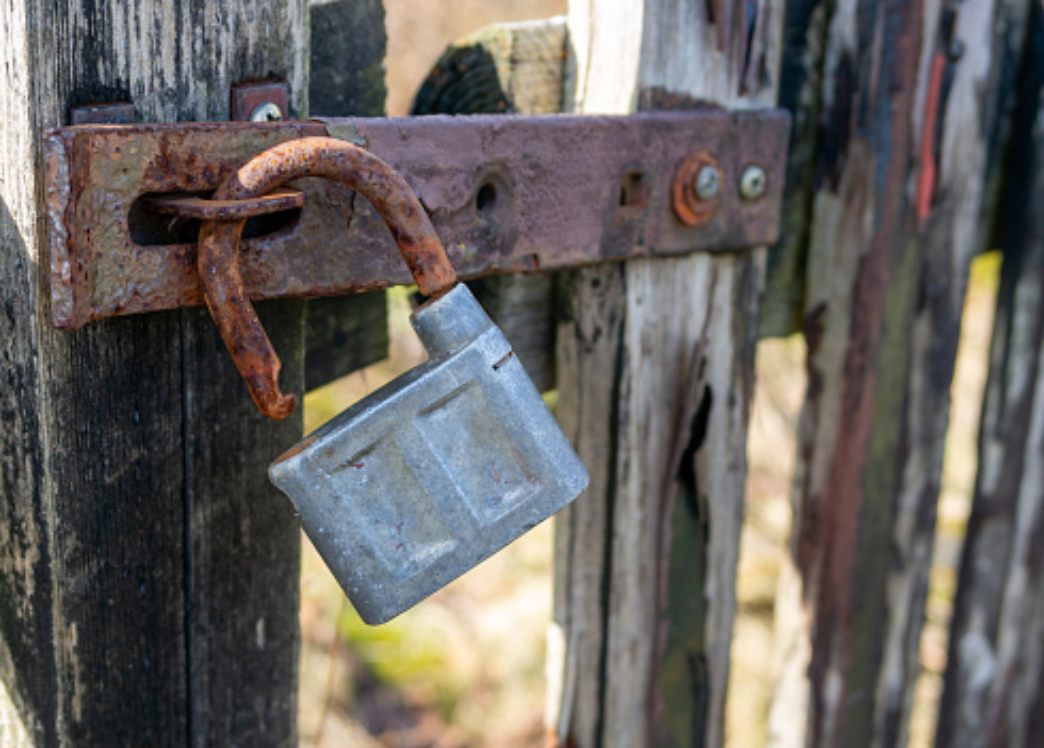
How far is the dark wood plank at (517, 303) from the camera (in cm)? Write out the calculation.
Edge pixels: (554, 18), (540, 391)
True size ≈ 10.4 cm
Apparent size = √((554 - 540)² + (391 - 18)²) = 373 px
Focal length ≈ 1660 px
Distance = focal length × true size / apparent size = 1660 × 10.4 / 373 = 46.3 cm
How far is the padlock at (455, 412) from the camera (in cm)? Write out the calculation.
Edge pixels: (239, 168), (486, 559)
True size ≈ 9.9 cm
Apparent size = √((486 - 239)² + (559 - 168)²) = 462 px
Distance = focal length × true size / apparent size = 1660 × 9.9 / 462 = 35.6 cm
